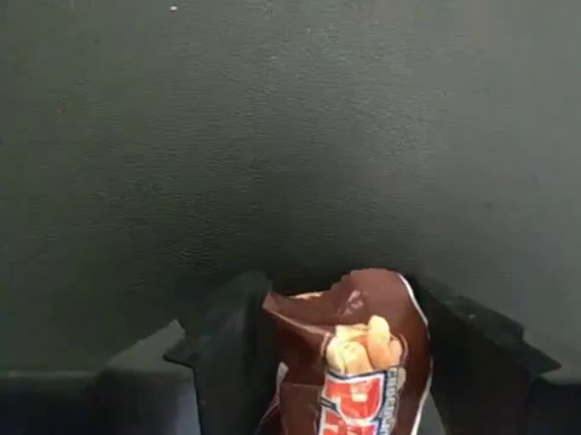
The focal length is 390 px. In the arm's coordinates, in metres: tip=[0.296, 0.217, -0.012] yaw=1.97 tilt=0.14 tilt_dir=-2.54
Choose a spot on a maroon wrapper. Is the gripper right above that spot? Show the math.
Maroon wrapper: at (351, 349)
Where the gripper would land: (337, 285)
Gap right in the picture ~ 0.000 m
Gap up in the picture ~ 0.002 m
Picture right, in the arm's axes = (cos(yaw), sin(yaw)) = (cos(1.97), sin(1.97)) = (-0.389, 0.921)
Picture up, in the arm's axes = (-sin(yaw), cos(yaw)) = (-0.921, -0.389)
Move = gap right * picture right + gap up * picture up = 0.000 * (-0.389, 0.921) + 0.002 * (-0.921, -0.389) = (-0.002, -0.001) m
Target = tip + move = (0.296, 0.217) + (-0.002, -0.001) = (0.294, 0.216) m
Distance to move = sqrt((-0.002)**2 + (-0.001)**2) = 0.002 m
Lined up (within 0.02 m)? 0.002 < 0.02, so yes
